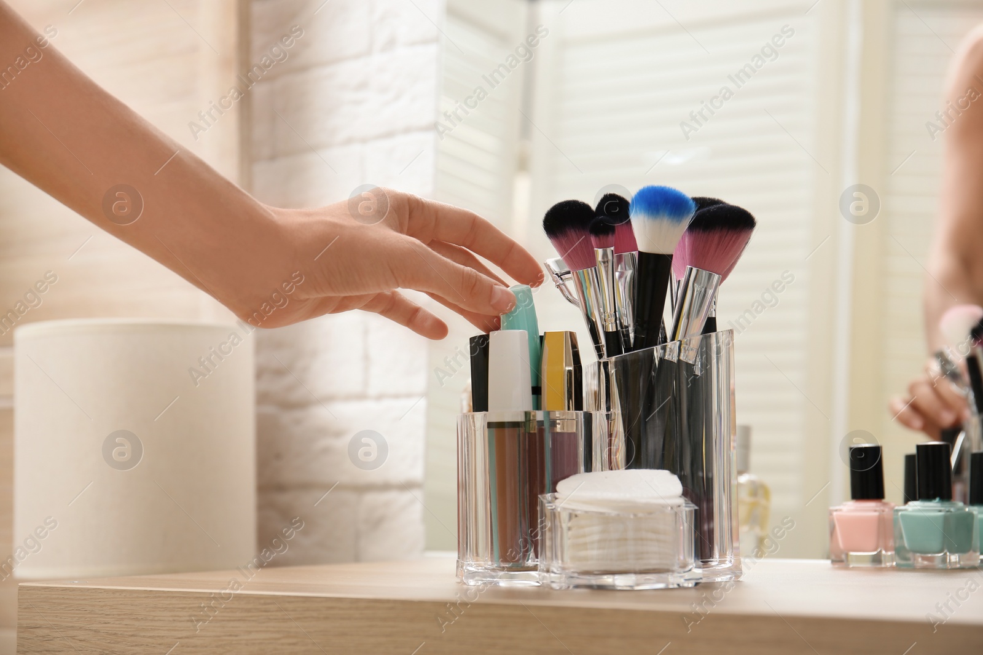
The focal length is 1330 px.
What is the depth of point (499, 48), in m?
0.975
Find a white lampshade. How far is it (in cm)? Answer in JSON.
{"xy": [132, 448], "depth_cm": 85.3}
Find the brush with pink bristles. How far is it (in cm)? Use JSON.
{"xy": [622, 260], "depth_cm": 65.7}
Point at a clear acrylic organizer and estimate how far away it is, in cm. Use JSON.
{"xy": [679, 432], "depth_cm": 63.0}
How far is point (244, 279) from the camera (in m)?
0.678
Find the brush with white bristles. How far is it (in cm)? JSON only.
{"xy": [655, 255], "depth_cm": 64.7}
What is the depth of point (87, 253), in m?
1.101
